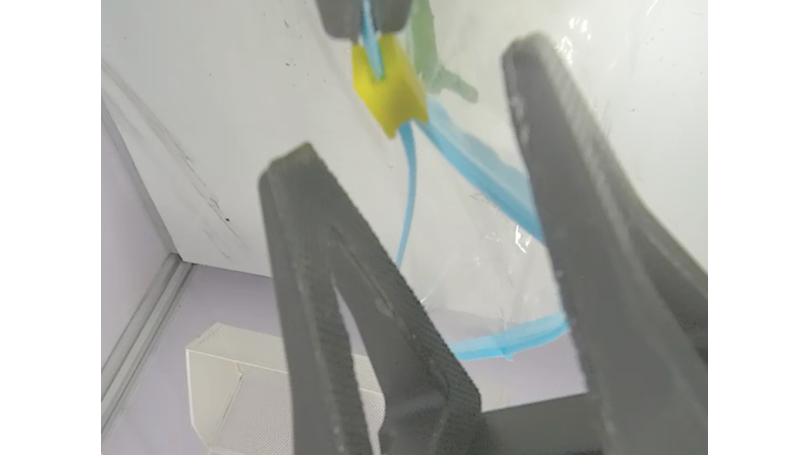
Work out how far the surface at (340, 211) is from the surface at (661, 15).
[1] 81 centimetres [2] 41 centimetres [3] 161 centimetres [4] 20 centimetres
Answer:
2
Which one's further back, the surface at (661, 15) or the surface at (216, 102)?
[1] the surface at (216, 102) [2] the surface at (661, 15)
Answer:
1
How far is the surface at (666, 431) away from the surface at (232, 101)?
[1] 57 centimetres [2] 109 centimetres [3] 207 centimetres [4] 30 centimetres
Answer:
1
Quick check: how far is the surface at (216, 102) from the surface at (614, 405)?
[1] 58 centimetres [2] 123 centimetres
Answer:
1
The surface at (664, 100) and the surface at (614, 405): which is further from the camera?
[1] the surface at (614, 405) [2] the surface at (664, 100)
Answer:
2
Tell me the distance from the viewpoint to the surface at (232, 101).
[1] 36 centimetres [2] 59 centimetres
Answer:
2
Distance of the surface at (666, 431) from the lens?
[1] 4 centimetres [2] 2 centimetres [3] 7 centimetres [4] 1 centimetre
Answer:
3
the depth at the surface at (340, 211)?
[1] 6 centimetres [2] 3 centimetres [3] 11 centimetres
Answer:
3
